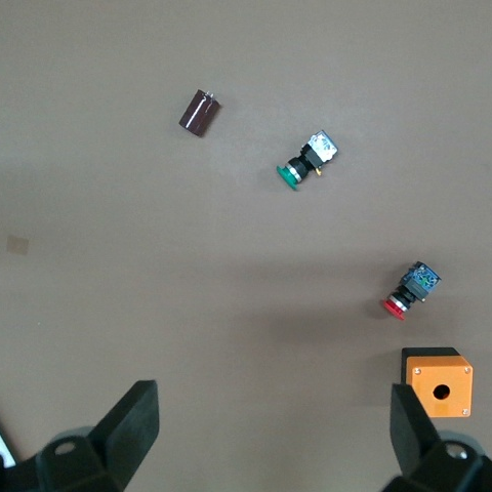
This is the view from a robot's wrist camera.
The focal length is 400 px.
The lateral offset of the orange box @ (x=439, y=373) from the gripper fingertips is 7.3 inches to the right.
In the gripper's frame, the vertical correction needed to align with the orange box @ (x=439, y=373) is 5.5 inches down.
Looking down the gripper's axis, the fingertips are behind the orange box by 12.8 inches.
